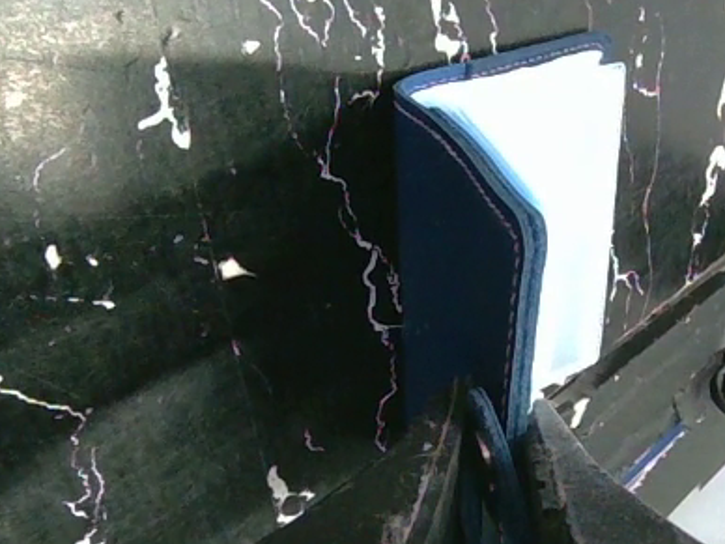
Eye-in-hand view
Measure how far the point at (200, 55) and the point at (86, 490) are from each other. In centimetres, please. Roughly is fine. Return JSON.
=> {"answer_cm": 8}
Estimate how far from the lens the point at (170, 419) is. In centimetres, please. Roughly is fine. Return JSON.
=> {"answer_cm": 17}
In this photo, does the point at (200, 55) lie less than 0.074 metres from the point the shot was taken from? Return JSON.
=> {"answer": false}
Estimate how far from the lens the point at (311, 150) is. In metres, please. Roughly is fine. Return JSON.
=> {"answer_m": 0.17}
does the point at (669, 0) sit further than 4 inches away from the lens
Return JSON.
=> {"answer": true}
